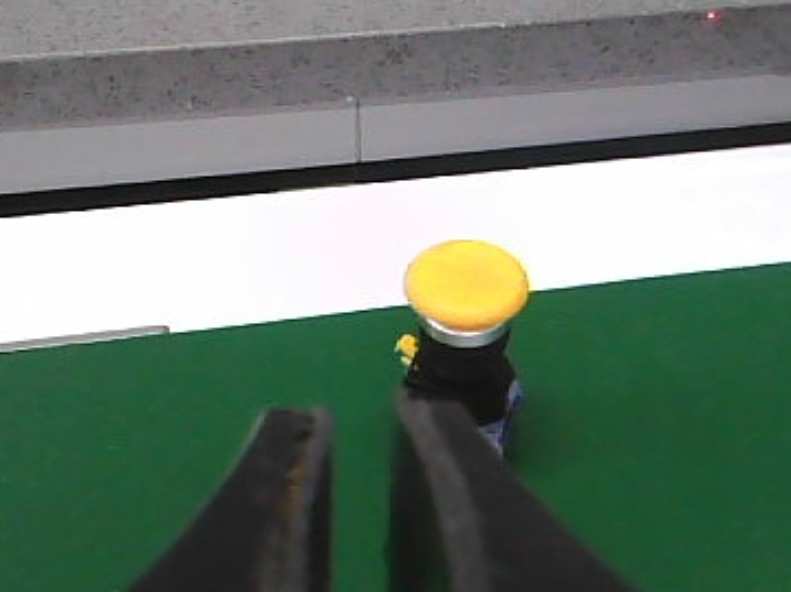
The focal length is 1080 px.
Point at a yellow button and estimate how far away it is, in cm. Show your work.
Location: (470, 287)
Opposite edges: (406, 286), (527, 286)
Apparent size = 527 - 406 = 121 px
Actual size ≈ 3.8 cm
Depth = focal length × actual size / apparent size = 1080 × 3.8 / 121 = 33.9 cm
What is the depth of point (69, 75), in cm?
54.2
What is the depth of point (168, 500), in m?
0.356
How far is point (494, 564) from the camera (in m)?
0.081
